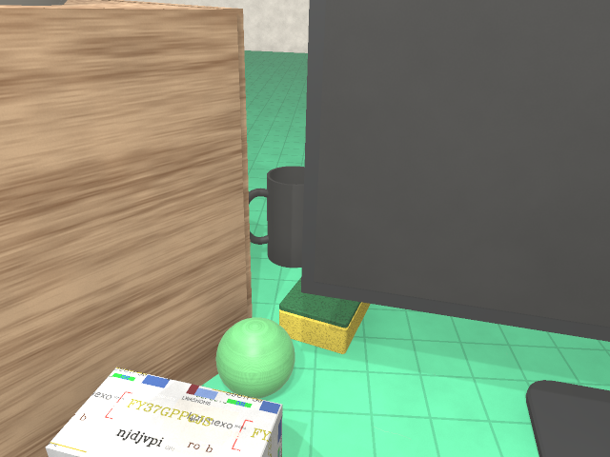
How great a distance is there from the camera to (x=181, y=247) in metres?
0.342

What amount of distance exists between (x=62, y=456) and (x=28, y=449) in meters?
0.051

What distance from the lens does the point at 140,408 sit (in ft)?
0.960

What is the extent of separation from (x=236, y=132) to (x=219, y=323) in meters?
0.165

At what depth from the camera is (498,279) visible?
286mm

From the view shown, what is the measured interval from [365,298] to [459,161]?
0.113 m

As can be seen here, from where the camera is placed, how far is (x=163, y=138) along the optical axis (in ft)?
0.990

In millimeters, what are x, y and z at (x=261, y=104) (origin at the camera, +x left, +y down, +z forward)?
(136, -391, 1454)

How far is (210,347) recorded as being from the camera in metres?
0.403

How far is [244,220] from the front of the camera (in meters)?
0.390

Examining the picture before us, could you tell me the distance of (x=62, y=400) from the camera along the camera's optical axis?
1.007 ft

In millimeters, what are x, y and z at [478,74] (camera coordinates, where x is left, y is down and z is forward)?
(-90, -80, 238)

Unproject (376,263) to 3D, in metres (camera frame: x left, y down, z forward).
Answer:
(-0.046, 0.023, 0.301)

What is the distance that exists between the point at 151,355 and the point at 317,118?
8.66 inches

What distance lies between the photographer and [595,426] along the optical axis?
0.367m

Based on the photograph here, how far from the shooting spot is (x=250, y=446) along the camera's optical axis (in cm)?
27.0
